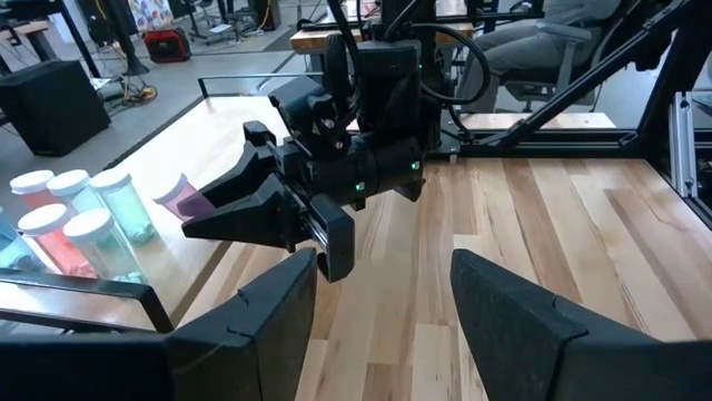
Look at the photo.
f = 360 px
Operator: How much does the wrist need to advance for the fingertips to be even with the white cap located at 28,184?
1. 29.9 centimeters
2. 16.0 centimeters
Robot: 2.
Operator: Does the white cap located at 28,184 lie on the left-hand or right-hand side of the gripper?
1. right
2. left
Robot: 2.
